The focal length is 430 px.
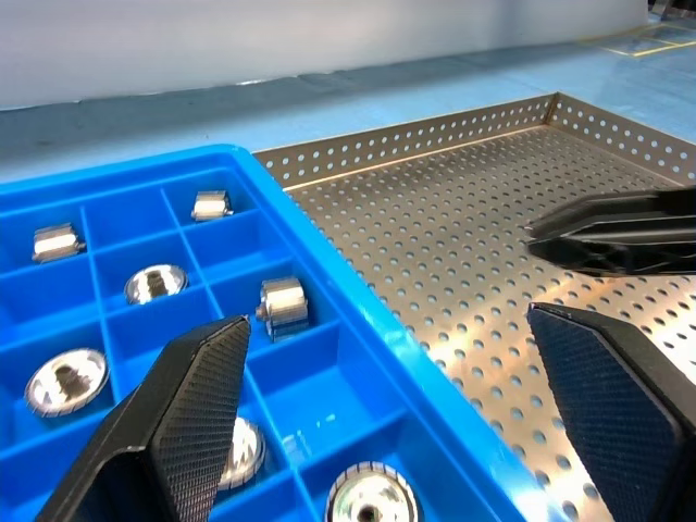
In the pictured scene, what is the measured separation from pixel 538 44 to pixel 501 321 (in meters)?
0.78

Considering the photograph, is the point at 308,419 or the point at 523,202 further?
the point at 523,202

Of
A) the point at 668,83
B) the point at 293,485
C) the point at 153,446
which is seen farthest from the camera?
the point at 668,83

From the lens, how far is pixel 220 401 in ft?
0.28

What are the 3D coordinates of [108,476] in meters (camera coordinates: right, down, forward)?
(-0.033, 0.029, 0.058)

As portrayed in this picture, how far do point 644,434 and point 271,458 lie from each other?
5.83 inches

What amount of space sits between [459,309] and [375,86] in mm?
415

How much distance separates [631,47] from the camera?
0.90m

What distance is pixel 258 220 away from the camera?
27.9 cm

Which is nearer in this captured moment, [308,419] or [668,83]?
[308,419]

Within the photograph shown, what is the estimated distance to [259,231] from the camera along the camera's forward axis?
0.928 ft

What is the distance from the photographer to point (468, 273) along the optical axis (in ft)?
1.00

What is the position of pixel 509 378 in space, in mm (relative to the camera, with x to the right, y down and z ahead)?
(90, 64, 240)

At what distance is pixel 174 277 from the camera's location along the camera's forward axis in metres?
0.24

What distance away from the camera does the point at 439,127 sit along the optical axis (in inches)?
17.48

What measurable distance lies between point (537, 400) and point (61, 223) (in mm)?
294

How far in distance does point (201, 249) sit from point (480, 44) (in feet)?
2.33

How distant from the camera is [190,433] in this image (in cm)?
7.1

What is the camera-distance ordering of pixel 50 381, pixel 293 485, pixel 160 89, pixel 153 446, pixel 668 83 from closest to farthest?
pixel 153 446
pixel 293 485
pixel 50 381
pixel 160 89
pixel 668 83

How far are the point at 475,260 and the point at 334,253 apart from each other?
14.0cm

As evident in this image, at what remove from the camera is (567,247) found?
0.652 ft

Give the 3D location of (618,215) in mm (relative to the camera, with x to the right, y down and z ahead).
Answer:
(122, -23, 192)
